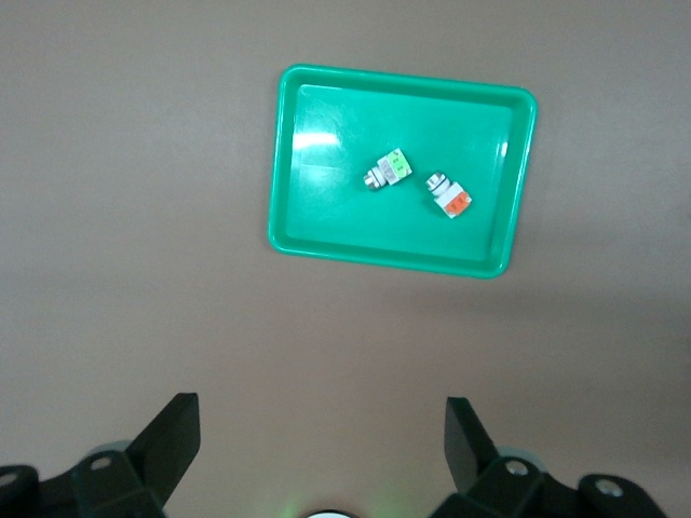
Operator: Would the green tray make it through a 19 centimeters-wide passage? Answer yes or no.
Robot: No.
